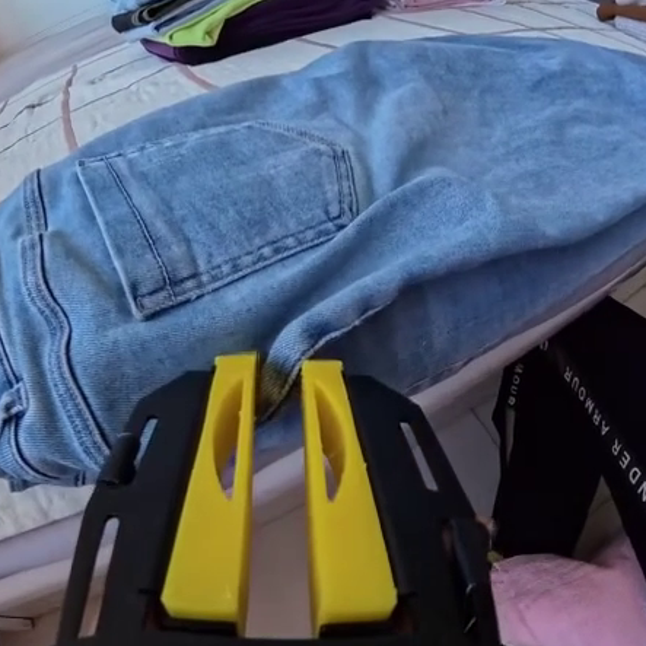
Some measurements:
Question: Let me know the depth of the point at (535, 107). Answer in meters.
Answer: Approximately 0.367 meters.

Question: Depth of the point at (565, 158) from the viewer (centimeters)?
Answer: Approximately 33.3 centimeters.

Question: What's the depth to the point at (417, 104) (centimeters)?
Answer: Approximately 32.8 centimeters.

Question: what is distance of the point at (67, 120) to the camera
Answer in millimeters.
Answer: Approximately 559 millimeters.

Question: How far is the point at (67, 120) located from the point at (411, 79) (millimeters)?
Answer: Approximately 559 millimeters.

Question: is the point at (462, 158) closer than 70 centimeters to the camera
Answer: Yes.

